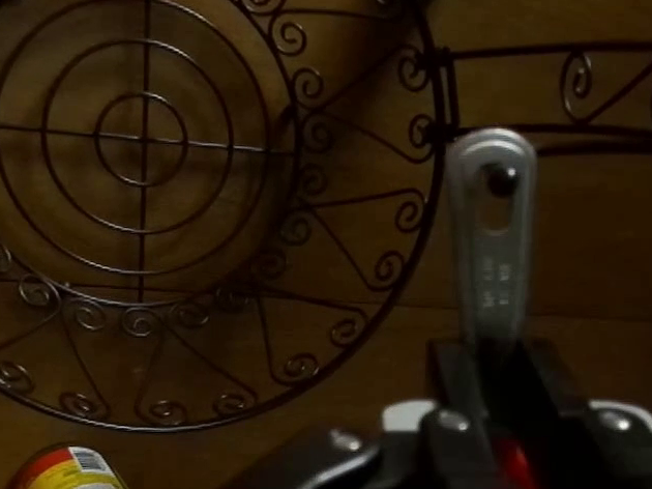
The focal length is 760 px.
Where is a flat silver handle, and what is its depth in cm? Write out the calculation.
Position in the image: (493, 241)
Edges: (492, 127), (492, 340)
Span in pixels = 340 − 127 = 213 px
Actual span ≈ 4.4 cm
Depth = focal length × actual span / span in pixels = 760 × 4.4 / 213 = 15.7 cm
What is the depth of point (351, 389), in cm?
59.7
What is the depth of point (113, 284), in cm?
47.4
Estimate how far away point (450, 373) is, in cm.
15.1
